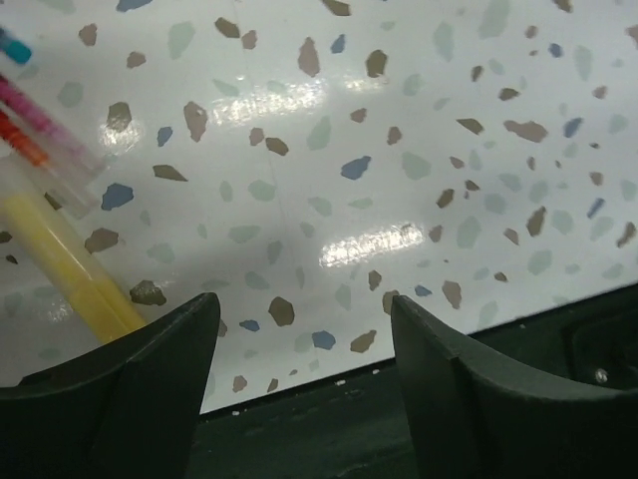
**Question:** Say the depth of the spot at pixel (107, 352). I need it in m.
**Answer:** 0.089 meters

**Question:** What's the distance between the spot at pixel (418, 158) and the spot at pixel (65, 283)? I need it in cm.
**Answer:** 20.8 centimeters

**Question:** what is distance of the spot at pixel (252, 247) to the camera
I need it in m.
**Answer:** 0.227 meters

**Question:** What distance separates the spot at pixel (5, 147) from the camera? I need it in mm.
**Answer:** 197 millimeters

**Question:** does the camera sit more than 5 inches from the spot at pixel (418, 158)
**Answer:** yep

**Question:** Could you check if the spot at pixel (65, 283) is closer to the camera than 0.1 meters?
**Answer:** nope

